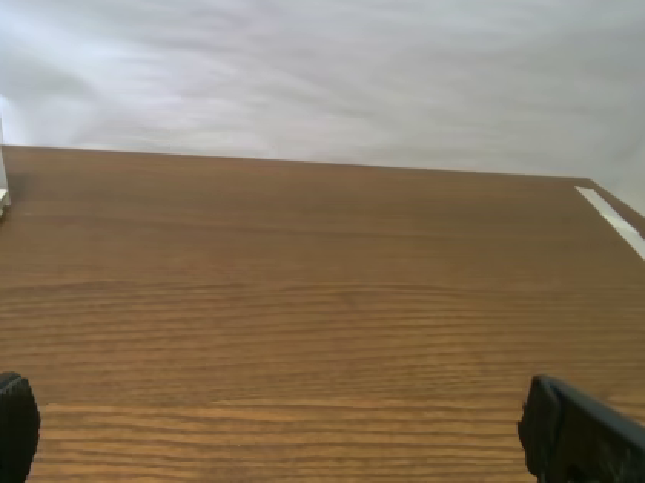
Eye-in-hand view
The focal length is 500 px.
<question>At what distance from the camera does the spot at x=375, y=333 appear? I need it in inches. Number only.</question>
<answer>14.9</answer>
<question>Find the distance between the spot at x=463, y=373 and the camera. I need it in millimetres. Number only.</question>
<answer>361</answer>
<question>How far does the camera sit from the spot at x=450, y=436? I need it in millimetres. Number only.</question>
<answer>310</answer>
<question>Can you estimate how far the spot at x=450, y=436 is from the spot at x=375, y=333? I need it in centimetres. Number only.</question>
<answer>9.3</answer>
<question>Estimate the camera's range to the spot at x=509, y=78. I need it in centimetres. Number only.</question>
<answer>63.3</answer>
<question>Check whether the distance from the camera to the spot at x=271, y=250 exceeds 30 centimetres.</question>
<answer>yes</answer>
